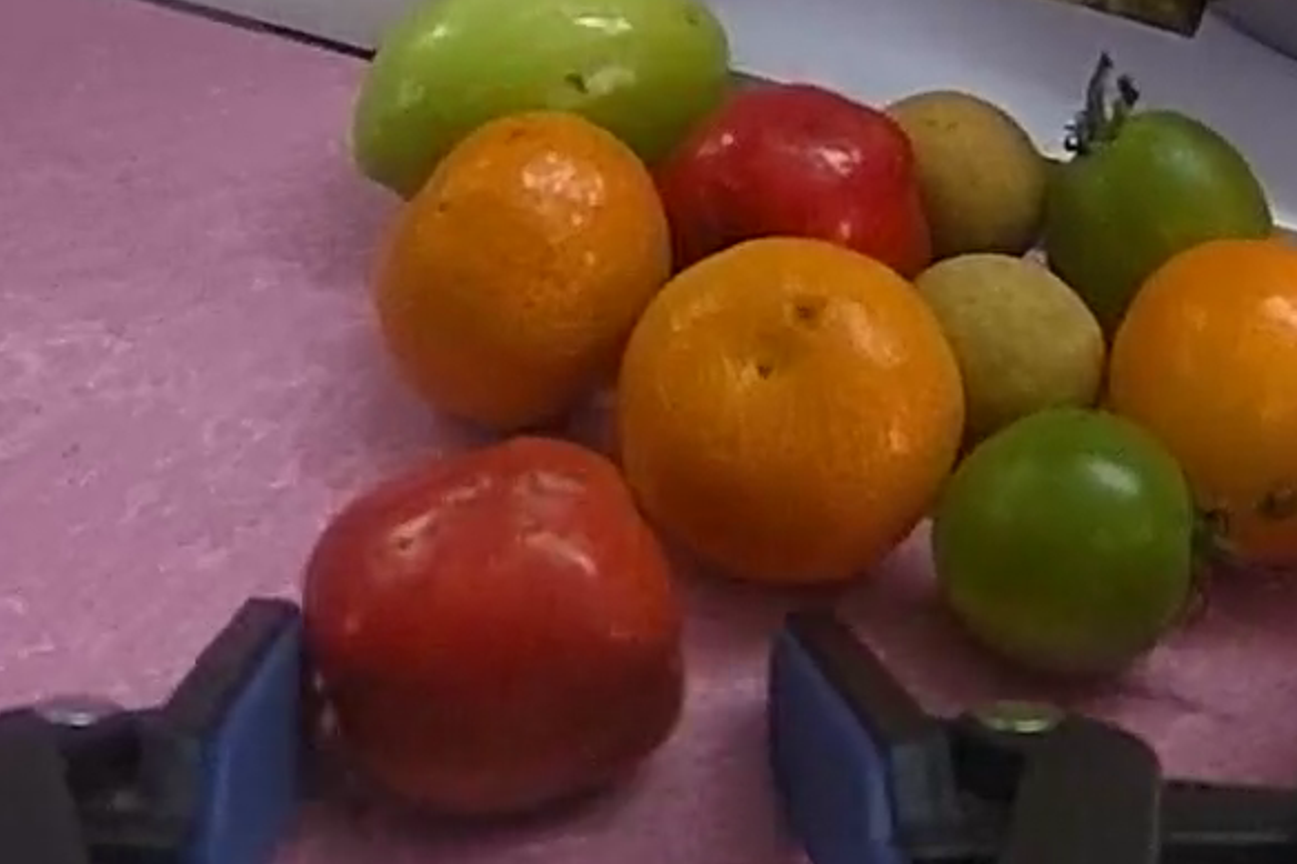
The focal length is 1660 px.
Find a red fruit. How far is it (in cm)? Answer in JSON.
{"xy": [496, 623], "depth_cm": 14.4}
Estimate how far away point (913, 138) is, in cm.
21.5
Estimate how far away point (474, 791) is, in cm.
14.9
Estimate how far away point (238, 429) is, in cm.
20.7
